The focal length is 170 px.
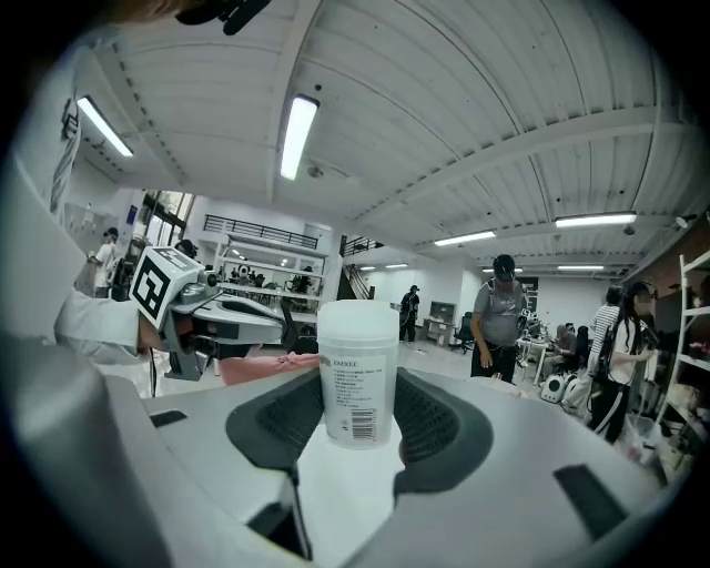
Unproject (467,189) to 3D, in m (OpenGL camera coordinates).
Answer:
(1.666, 1.458, -2.081)

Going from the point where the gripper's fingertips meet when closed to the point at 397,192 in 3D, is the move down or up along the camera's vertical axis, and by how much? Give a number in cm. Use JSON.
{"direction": "up", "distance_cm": 164.4}

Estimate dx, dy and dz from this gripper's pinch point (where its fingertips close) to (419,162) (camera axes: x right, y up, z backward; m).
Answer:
(0.818, 1.659, -1.734)

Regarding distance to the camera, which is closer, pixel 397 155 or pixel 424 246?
pixel 397 155

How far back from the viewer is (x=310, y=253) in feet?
10.725

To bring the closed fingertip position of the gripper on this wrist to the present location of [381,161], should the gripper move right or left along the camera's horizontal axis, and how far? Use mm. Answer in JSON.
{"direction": "right", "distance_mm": 320}

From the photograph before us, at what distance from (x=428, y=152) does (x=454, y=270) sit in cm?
415.1

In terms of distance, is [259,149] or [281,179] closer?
[259,149]

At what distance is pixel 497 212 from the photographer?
93.27 inches

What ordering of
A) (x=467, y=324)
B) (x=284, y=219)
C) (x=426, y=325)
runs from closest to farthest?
(x=467, y=324), (x=426, y=325), (x=284, y=219)

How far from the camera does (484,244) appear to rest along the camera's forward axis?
378.4cm

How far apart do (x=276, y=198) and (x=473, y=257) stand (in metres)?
6.012

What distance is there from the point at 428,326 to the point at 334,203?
15.346ft

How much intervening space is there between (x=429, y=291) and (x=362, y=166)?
4657 mm

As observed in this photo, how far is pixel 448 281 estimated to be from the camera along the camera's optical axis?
5.072 m

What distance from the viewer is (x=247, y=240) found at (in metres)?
2.713

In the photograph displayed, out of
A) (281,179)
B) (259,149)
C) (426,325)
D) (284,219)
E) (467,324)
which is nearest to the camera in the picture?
(259,149)

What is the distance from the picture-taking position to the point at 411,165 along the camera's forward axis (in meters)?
1.946

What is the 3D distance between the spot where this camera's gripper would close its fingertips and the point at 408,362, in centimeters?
372.0

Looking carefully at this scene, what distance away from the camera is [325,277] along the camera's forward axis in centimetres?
361.0

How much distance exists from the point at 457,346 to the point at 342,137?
5829mm

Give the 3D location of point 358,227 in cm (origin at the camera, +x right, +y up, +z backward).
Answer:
(2.1, 141.5, -404.4)

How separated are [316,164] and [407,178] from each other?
1.385 metres

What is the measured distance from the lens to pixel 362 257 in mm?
6235

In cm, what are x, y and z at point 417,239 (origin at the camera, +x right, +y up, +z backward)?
(169.4, 130.1, -452.8)

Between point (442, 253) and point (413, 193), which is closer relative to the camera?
point (413, 193)

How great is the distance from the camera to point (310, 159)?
6.742ft
